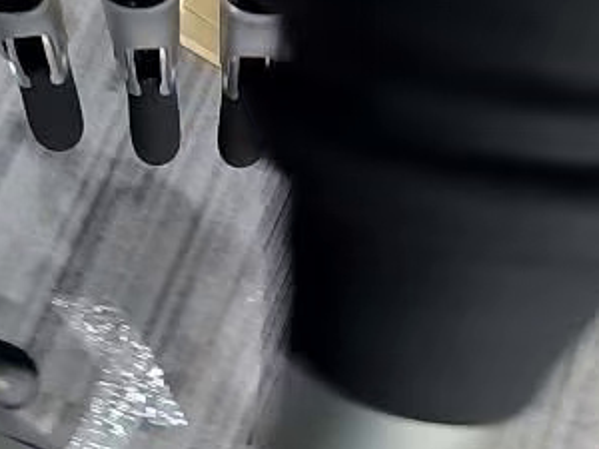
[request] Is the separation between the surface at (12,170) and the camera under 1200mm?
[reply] Yep
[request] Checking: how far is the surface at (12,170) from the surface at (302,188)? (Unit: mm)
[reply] 602mm
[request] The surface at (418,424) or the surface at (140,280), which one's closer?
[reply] The surface at (418,424)
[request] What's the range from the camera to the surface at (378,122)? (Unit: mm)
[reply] 68mm
